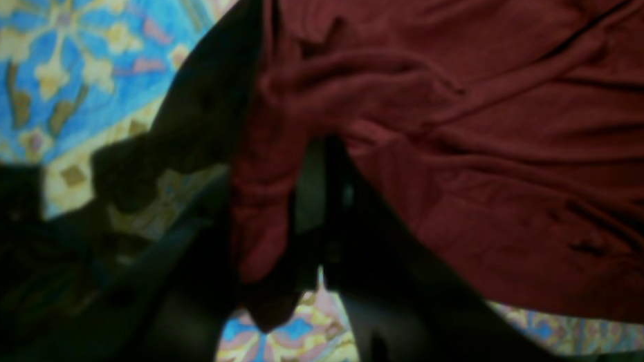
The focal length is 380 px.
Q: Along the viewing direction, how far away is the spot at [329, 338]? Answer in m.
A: 0.231
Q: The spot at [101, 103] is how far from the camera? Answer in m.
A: 0.156
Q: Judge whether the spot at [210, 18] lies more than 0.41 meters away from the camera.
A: Nope.
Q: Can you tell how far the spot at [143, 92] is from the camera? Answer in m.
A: 0.164
